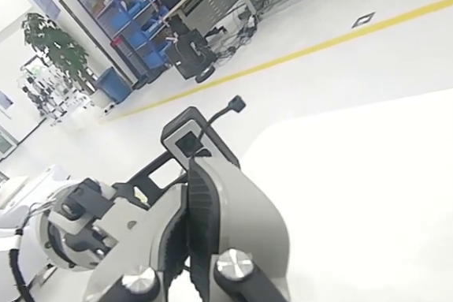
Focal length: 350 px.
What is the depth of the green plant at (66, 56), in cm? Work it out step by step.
True span: about 132.9 cm
Opposite edges: (24, 19), (92, 79)
Apparent span = sqrt((92 - 24)^2 + (79 - 19)^2) = 91 px
Depth = focal length * true span / apparent span = 350 * 132.9 / 91 = 511.2 cm
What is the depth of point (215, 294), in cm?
8.5
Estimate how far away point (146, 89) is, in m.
4.96
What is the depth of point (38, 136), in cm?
639.0
